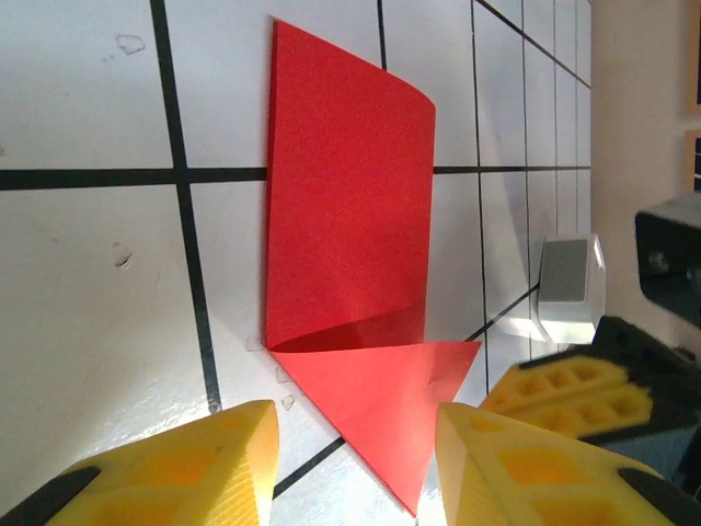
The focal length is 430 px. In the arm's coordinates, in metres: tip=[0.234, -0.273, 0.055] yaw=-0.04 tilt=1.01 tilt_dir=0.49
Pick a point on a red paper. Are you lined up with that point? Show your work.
Red paper: at (352, 128)
Spot straight below the gripper: (222, 385)
Offset right in the image ≈ 0.057 m
Offset up in the image ≈ 0.084 m
Image right, in the arm's axes = (cos(yaw), sin(yaw)) = (cos(-0.04), sin(-0.04)) = (0.999, -0.040)
Image up, in the arm's axes = (-sin(yaw), cos(yaw)) = (0.040, 0.999)
Move = offset right * image right + offset up * image up = 0.057 * (0.999, -0.040) + 0.084 * (0.040, 0.999) = (0.060, 0.082) m
New position = tip + move = (0.234, -0.273) + (0.060, 0.082) = (0.294, -0.191) m
Distance to move = sqrt(0.060^2 + 0.082^2) = 0.102 m
Lined up (within 0.02 m)? 0.102 >= 0.02, so no
